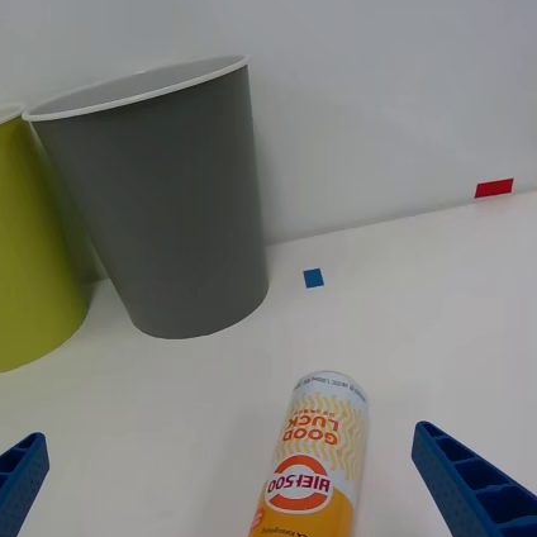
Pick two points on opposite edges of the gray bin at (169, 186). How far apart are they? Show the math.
Real size ≈ 28.3 cm
Opposite edges: (132, 75), (189, 335)
Apparent size = √((189 - 132)² + (335 - 75)²) = 266 px
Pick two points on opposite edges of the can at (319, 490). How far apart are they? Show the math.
Real size ≈ 4.9 cm
Opposite edges: (266, 480), (356, 498)
Apparent size = √((356 - 266)² + (498 - 480)²) = 92 px
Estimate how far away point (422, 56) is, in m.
0.528
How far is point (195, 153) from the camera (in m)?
0.395
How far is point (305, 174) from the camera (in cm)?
59.6
